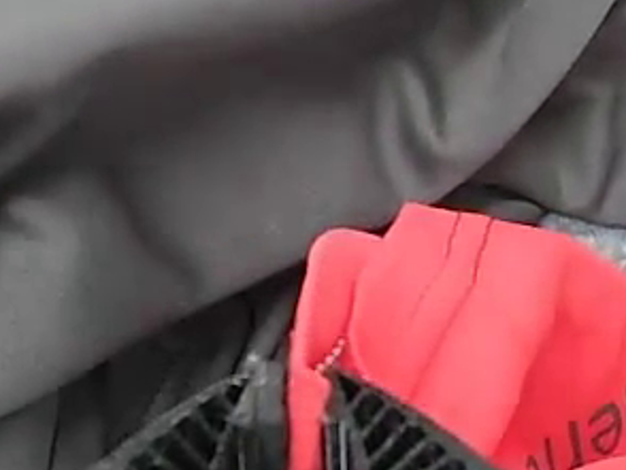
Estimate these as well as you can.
Tell me how far into the scene the spot at (328, 96) sits, measured from the camera. (Unit: inches) Reply in plain English.

Approximately 7.4 in.

Which is at less depth: the dark olive shirt at pixel (175, 86) or the spot at (311, 115)? Reply in plain English.

Closer: the dark olive shirt at pixel (175, 86)

closest to cam between the spot at (77, 130) and the spot at (228, 405)? Reply in plain English.

Going with the spot at (228, 405).

What is the Euclidean distance between the dark olive shirt at pixel (175, 86) and the spot at (62, 390)? (Unit: inches) Reply in plain English.

Around 2.4 in, point to point.

How much distance separates the camera from the spot at (105, 283)? (Unit: inches) Reply in plain English.

6.7 in from the camera.

